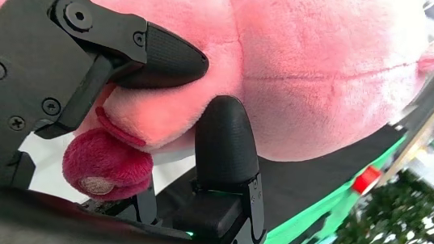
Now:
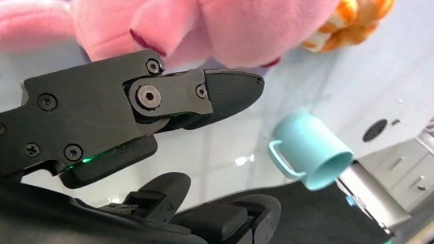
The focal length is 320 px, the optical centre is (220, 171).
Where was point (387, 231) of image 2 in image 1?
[399, 127]
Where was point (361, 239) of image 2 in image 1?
[376, 142]
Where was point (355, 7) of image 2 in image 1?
out of view
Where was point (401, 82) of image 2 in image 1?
out of view
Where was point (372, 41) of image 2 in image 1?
out of view
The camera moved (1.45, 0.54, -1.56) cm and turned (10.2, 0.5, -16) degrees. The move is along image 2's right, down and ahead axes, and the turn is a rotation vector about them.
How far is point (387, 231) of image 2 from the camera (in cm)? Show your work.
Match in image 1: (399, 127)
Lens distortion: small
With the camera's turn undone = (399, 127) rotated by (-10.2, -0.5, 16) degrees = (394, 234)
Shift in x = 394 − 387 = 7 px, too small to triangulate
Estimated depth ≈ 101.1 cm
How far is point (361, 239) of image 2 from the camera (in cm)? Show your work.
Match in image 1: (376, 142)
Lens distortion: small
With the camera's turn undone = (376, 142) rotated by (-10.2, -0.5, 16) degrees = (368, 243)
Shift in x = 368 − 361 = 7 px, too small to triangulate
Estimated depth ≈ 96.8 cm
